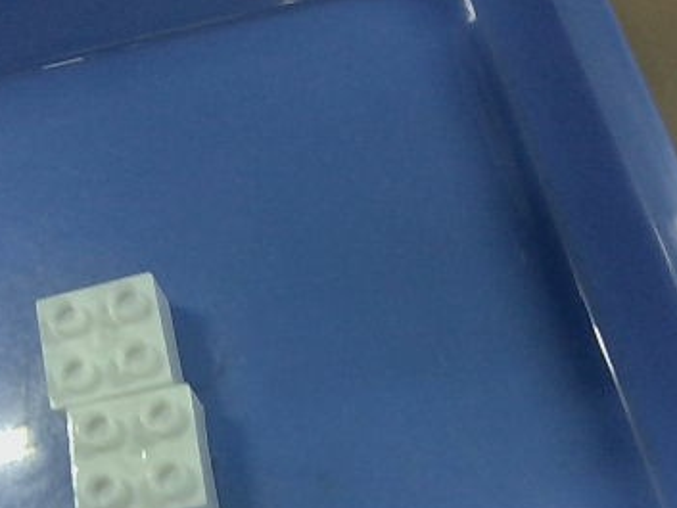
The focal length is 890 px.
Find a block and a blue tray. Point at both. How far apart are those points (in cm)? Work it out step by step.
Block: at (142, 470), depth ≈ 21.7 cm
Blue tray: at (516, 476), depth ≈ 22.8 cm
Difference in the image plane ≈ 9.4 cm
Depth difference = 22.8 - 21.7 = 1.1 cm
Straight-line distance = √(difference in the image plane² + depth difference²) = √(9.4² + 1.1²) = 9.5 cm
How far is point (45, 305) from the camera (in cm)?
23.6
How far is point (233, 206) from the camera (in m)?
0.264
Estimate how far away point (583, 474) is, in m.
0.226
